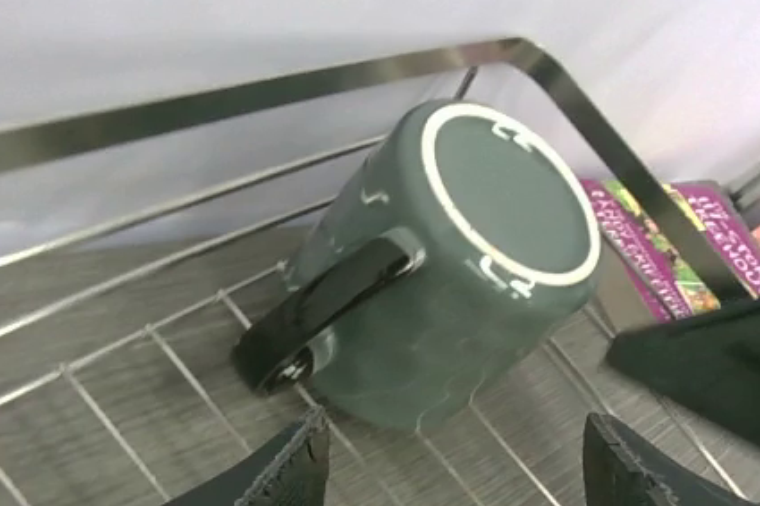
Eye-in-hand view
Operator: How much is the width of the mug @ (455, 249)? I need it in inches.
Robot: 3 in
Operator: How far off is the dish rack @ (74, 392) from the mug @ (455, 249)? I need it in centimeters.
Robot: 13 cm
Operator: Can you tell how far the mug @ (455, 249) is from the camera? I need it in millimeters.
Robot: 193 mm
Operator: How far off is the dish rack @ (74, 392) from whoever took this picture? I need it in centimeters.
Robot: 22 cm
